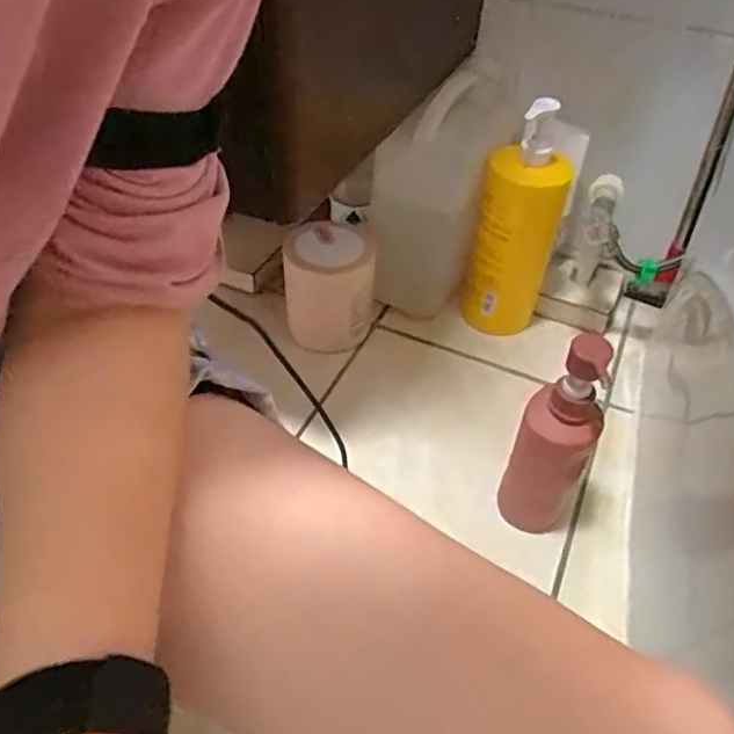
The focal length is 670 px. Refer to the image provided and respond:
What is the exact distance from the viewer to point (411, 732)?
0.23 m

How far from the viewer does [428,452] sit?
76.6 centimetres

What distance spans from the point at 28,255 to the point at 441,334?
702 millimetres

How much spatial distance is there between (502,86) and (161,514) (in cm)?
68.3

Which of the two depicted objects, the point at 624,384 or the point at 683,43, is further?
the point at 624,384

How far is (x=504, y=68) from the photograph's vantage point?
76.6 cm

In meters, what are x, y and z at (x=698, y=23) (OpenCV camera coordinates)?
(0.352, -0.365, 0.710)

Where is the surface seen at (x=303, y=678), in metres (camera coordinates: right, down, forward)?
(-0.024, 0.116, 0.251)

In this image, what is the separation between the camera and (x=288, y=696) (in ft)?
0.83

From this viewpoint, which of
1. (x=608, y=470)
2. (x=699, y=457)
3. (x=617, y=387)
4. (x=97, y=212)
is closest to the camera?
(x=97, y=212)

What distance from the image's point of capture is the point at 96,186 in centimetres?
23.0

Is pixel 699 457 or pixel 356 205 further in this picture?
pixel 356 205

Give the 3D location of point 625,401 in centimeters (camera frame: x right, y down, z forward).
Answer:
(31.7, 4.3, 82.3)

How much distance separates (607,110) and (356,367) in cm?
50.9

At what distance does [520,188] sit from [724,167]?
0.688 feet

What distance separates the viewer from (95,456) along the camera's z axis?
0.26m

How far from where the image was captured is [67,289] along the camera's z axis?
259 mm

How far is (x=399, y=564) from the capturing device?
254 mm

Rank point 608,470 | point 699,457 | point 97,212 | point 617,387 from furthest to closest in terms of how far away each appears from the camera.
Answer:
point 617,387, point 608,470, point 699,457, point 97,212

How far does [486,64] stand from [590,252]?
26.5 cm

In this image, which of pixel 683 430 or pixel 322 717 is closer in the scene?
pixel 322 717

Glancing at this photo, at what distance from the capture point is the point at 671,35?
0.77m
